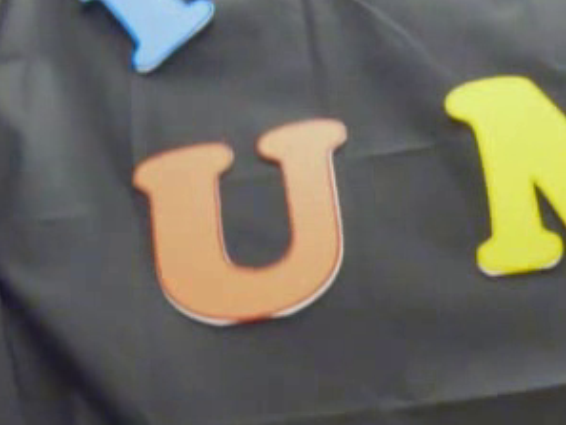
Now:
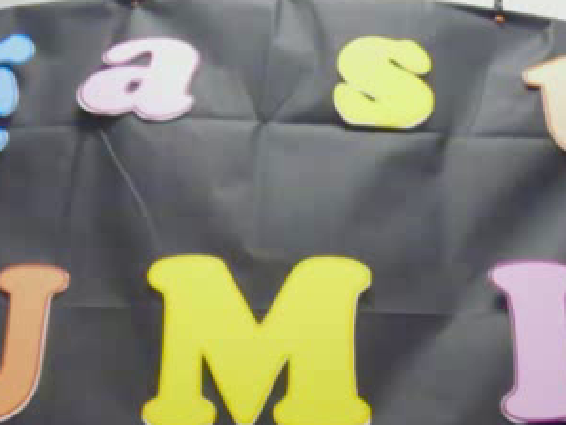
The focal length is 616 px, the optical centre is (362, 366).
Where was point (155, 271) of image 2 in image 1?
[453, 100]
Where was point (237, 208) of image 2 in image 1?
[520, 26]
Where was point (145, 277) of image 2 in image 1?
[443, 108]
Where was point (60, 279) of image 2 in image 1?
[336, 131]
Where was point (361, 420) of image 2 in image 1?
out of view
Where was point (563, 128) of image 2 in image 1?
out of view
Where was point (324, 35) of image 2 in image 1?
out of view
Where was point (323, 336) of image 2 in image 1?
out of view
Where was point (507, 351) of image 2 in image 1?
out of view
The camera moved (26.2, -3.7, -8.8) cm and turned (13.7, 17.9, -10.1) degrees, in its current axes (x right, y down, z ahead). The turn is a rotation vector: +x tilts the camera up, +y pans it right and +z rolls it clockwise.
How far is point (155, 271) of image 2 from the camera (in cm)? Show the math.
Same point in image 1: (453, 100)
Lens distortion: too large to triangulate
Depth by eye: about 93.5 cm
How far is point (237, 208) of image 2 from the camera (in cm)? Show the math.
Same point in image 1: (520, 26)
Lens distortion: too large to triangulate
Depth by eye: about 97.5 cm
